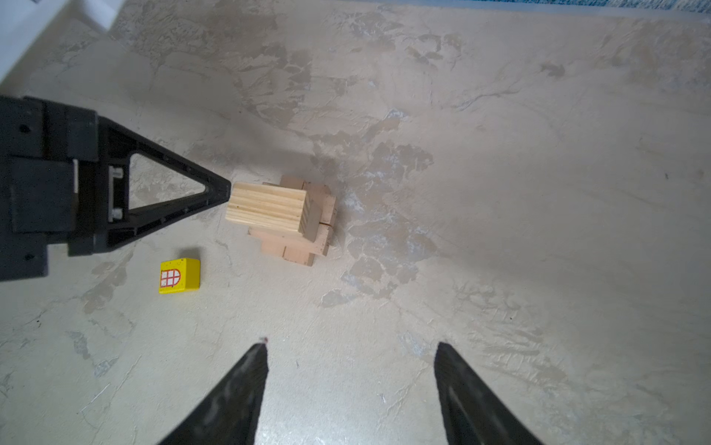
The camera sees the wood block tower near (284, 215) at a depth of 7.0 inches.
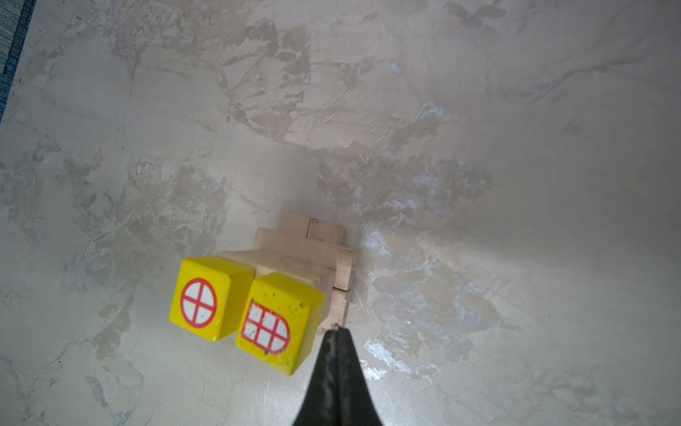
The camera sees the spot at pixel (243, 160) at a depth of 8.8 inches.
